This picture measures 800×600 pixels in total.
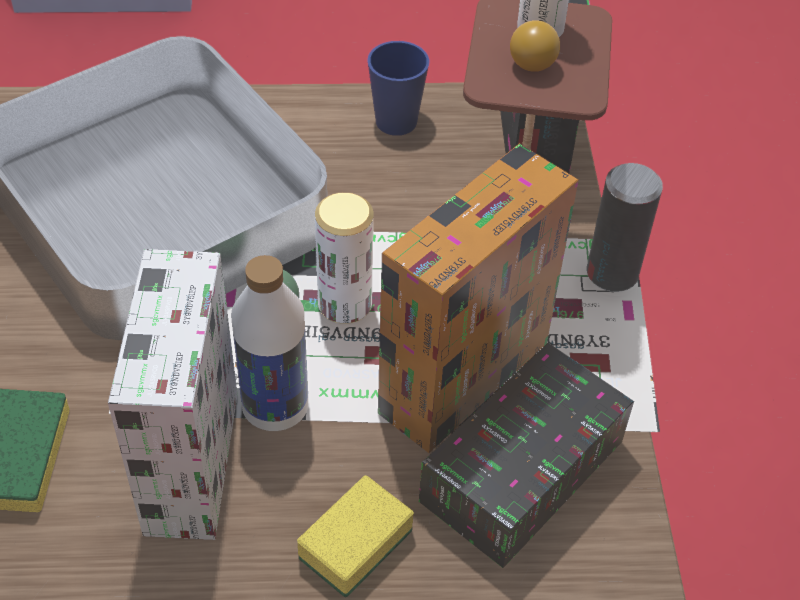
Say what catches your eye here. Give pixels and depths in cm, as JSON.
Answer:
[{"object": "cup", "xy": [397, 94], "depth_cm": 133.0}, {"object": "box", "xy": [176, 393], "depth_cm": 91.5}]

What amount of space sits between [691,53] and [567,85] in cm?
192.0

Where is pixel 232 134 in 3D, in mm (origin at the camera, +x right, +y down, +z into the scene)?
(-184, -182, 1375)

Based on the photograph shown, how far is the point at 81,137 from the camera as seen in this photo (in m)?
1.365

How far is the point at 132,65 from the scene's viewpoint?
135.8cm

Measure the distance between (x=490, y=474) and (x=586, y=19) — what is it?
42.0cm

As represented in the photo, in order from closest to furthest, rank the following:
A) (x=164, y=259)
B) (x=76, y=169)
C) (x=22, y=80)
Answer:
1. (x=164, y=259)
2. (x=76, y=169)
3. (x=22, y=80)

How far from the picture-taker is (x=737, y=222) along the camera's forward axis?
8.323ft

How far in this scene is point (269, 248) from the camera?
1229mm

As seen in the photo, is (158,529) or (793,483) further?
(793,483)

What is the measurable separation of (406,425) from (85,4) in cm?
207.3

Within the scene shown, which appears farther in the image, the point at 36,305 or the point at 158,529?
the point at 36,305

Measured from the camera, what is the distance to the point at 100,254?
1.257 metres

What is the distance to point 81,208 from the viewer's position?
1297 mm

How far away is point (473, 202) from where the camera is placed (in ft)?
3.323

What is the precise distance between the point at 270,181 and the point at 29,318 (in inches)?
11.43

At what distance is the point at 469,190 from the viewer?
40.22 inches

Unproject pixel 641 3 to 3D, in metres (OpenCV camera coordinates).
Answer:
(0.578, -0.710, 2.991)
